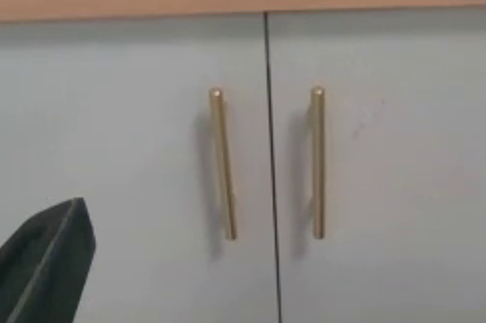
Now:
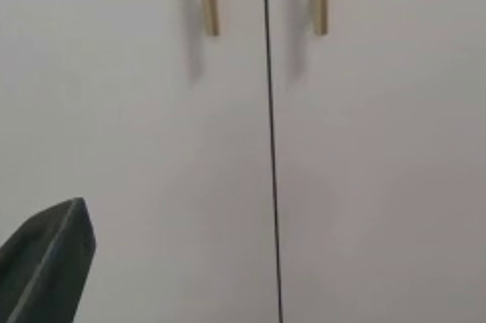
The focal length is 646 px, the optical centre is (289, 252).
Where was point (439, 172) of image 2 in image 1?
[420, 322]
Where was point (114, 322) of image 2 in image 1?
out of view
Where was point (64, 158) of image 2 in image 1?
[104, 313]
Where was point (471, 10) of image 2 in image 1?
[444, 211]
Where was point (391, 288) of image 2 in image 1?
out of view
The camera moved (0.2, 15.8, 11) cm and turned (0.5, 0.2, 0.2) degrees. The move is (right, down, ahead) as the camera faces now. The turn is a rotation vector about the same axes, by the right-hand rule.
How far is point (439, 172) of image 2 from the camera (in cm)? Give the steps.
Match in image 1: (420, 322)
Lens distortion: small
Corrected for the turn = (420, 322) rotated by (-0.5, -0.2, -0.2) degrees = (418, 327)
Parallax in y = 327 - 172 = 155 px
Pixels from centre = 327 - 252 = 75 px
Depth = (focal length × move down - pixels from centre × move ahead) / parallax = (646 × 15.8 - 75 × 11) / 155 = (10206.8 - 825) / 155 = 9381.8 / 155 = 60.5 cm
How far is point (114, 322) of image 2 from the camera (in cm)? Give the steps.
Match in image 1: out of view, so can't triangulate
Estimated depth ≈ 71.1 cm
